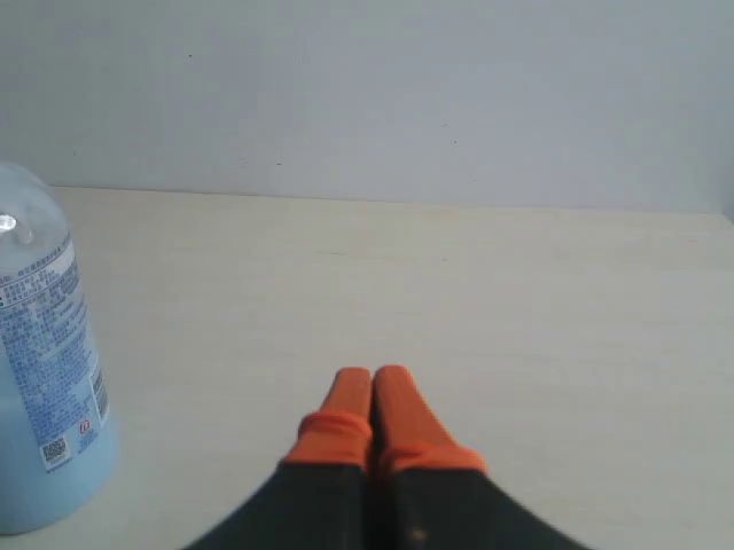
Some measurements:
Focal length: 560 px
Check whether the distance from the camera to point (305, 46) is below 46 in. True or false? True
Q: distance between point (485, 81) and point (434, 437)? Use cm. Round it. Around 58 cm
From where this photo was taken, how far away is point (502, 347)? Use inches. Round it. Around 18 in
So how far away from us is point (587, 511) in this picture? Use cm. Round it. Around 32 cm
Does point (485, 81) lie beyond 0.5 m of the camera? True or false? True
